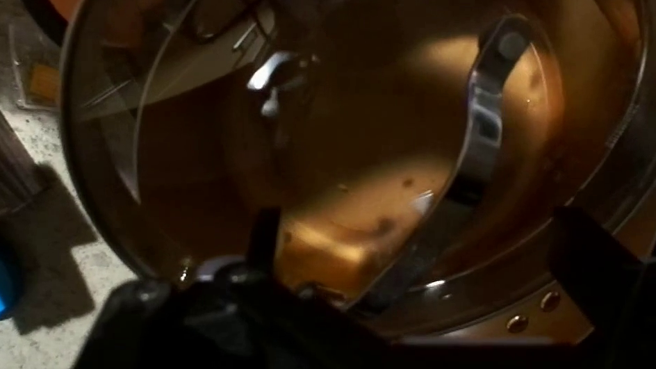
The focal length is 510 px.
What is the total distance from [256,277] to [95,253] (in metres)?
0.38

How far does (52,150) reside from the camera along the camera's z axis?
16.39 inches

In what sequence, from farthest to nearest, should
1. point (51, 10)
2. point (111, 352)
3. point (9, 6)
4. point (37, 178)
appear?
point (37, 178), point (9, 6), point (51, 10), point (111, 352)

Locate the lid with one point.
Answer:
(349, 97)

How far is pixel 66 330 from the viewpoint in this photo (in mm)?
475

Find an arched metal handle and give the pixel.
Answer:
(486,115)

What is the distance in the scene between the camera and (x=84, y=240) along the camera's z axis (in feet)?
1.45

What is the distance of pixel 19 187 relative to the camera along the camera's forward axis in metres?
0.39

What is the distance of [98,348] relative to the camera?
0.09 m

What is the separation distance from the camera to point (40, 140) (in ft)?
1.36

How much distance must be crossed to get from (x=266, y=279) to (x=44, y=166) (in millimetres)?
379

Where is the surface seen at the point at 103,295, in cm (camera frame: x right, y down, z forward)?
(-20.2, 10.0, 45.9)

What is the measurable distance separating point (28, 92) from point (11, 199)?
8.5 cm

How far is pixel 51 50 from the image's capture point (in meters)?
0.38

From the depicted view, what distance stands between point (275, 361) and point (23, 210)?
423mm

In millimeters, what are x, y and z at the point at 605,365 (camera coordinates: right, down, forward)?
(43, 28, 82)

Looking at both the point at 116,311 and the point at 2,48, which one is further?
the point at 2,48

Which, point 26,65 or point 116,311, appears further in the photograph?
point 26,65

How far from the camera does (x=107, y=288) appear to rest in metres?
0.46
